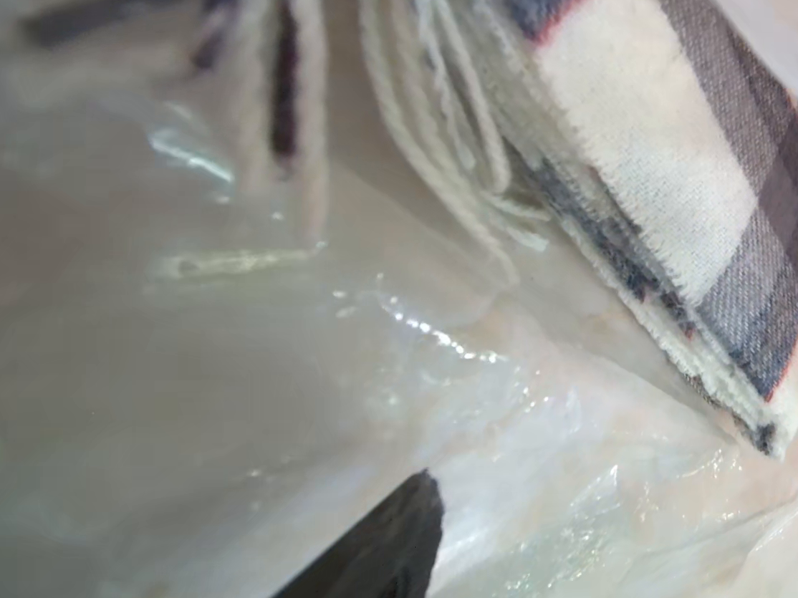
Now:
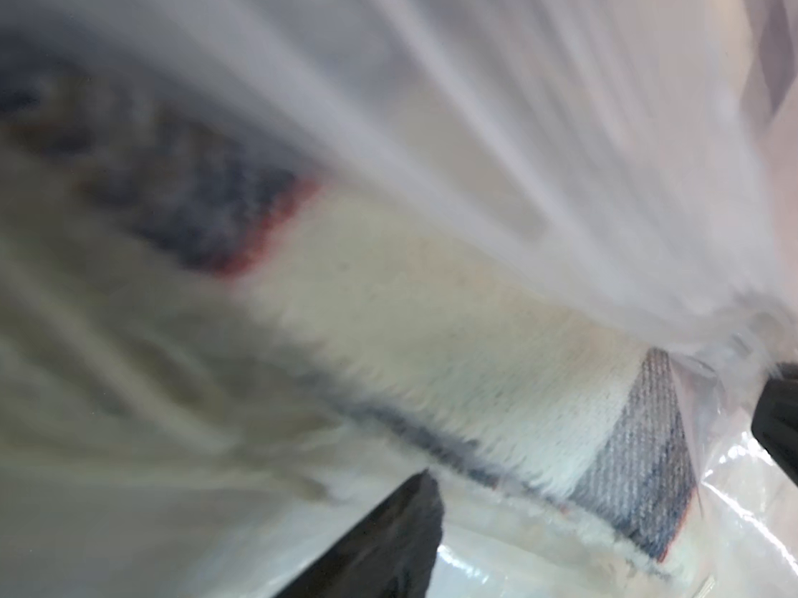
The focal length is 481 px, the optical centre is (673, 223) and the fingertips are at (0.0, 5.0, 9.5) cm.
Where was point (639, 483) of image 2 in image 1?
[763, 300]
